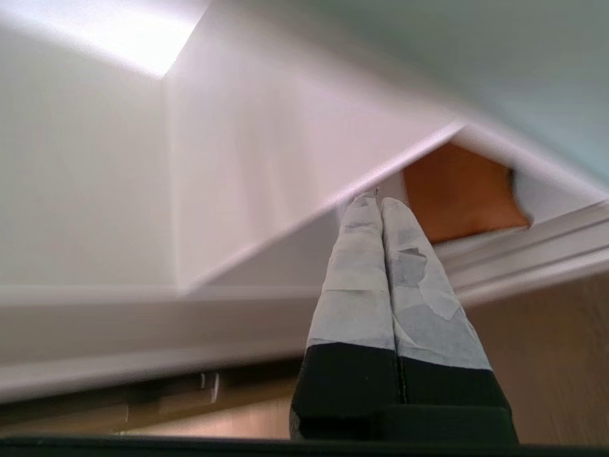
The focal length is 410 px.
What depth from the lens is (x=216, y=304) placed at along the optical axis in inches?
32.92

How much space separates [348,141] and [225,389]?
2.299 feet

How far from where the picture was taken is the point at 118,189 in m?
0.778

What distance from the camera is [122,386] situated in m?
0.802

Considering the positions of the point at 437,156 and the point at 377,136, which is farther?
the point at 437,156

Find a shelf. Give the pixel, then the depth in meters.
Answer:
[287, 165], 0.508 meters

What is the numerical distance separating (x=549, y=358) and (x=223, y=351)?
62.1cm

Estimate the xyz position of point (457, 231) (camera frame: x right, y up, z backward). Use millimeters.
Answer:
(274, -6, -711)

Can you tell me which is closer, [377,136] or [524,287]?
[377,136]

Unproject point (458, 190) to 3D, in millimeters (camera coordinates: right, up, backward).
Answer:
(265, 65, -687)

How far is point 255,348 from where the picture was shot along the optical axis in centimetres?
84.5

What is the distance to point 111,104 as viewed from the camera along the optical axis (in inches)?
32.45

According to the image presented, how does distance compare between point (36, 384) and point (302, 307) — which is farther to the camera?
point (302, 307)

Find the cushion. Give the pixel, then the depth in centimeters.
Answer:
(462, 194), 68.0 centimeters

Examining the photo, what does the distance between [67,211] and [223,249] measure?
297 millimetres

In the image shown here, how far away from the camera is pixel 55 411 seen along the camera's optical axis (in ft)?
2.332

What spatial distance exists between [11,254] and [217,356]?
37.1 centimetres

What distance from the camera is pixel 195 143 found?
0.722 m

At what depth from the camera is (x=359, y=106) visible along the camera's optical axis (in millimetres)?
417
